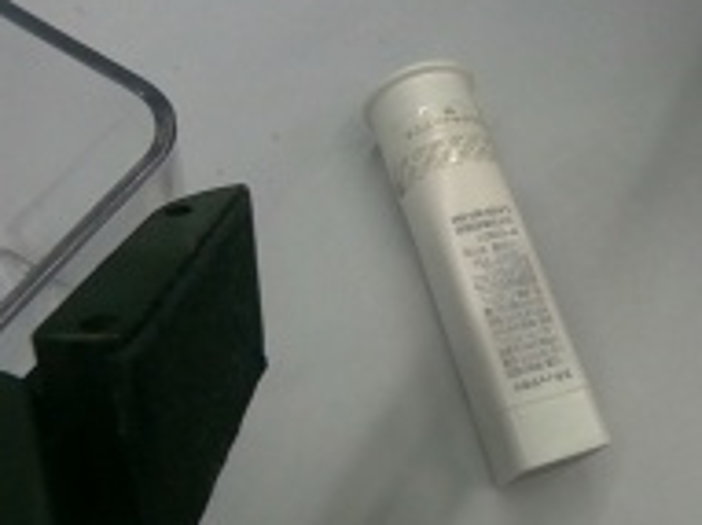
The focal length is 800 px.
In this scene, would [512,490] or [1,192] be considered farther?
[1,192]

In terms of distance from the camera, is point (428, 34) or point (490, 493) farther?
point (428, 34)

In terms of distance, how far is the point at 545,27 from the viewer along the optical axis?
0.219m

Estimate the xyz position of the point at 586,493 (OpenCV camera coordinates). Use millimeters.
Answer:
(49, 48, 161)

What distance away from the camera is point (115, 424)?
7.2 centimetres

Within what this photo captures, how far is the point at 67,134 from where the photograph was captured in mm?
191

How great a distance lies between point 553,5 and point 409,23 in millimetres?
43

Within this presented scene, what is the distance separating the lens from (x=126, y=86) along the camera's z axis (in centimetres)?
19.8

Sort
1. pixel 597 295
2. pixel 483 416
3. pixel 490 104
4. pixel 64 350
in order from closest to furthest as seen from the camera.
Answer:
pixel 64 350 < pixel 483 416 < pixel 597 295 < pixel 490 104

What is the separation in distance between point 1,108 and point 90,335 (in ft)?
0.456

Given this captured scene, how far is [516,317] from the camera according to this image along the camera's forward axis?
6.06 inches

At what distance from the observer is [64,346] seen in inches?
2.81

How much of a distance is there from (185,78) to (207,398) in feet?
0.430

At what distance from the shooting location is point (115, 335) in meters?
0.072

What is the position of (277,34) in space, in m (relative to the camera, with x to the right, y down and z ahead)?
(-0.018, -0.058, 0.209)

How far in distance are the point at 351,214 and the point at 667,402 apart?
83mm

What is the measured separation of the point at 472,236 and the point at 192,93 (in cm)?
8.1

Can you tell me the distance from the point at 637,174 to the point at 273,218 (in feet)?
0.304

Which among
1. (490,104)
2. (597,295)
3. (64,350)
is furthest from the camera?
(490,104)

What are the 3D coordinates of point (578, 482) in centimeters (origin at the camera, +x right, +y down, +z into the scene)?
(4.8, 4.6, 16.2)

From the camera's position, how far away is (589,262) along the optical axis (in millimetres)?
186

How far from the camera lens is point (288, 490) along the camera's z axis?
0.517ft

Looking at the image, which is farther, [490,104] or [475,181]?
[490,104]
